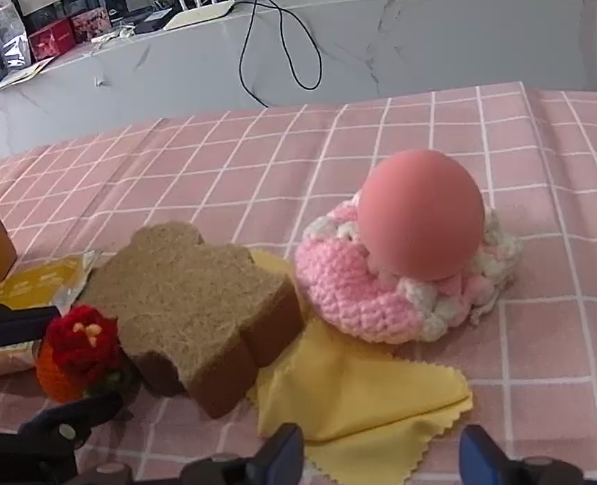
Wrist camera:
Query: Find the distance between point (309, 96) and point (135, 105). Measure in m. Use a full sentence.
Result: The vector from point (309, 96) to point (135, 105) has a length of 0.549 metres.
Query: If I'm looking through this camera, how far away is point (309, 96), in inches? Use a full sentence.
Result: In this image, the depth of point (309, 96) is roughly 55.0 inches.
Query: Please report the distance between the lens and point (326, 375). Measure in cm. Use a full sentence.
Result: Along the camera's viewing axis, point (326, 375) is 20.7 centimetres out.
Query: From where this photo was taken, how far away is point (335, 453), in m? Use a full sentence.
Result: Along the camera's viewing axis, point (335, 453) is 0.189 metres out.
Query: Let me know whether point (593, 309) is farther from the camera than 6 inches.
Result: Yes
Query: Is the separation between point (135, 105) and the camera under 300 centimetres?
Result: Yes
